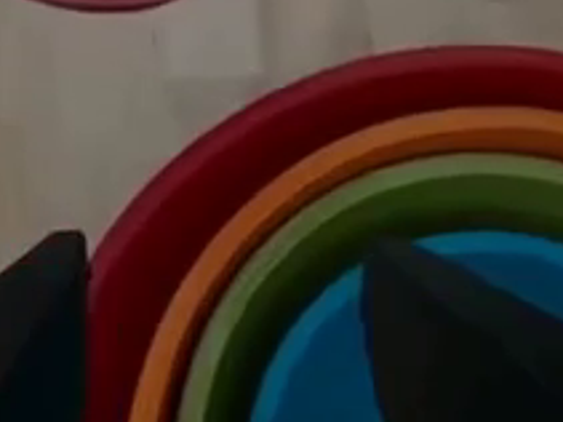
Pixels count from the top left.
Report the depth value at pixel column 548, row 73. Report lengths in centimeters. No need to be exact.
27 centimeters
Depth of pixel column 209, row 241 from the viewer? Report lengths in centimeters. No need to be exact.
27 centimeters
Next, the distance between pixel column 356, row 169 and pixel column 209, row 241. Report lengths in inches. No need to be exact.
2 inches
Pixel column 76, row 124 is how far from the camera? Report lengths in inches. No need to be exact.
15 inches
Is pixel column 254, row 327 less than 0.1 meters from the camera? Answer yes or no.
no
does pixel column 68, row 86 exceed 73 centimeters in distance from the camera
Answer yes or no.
no
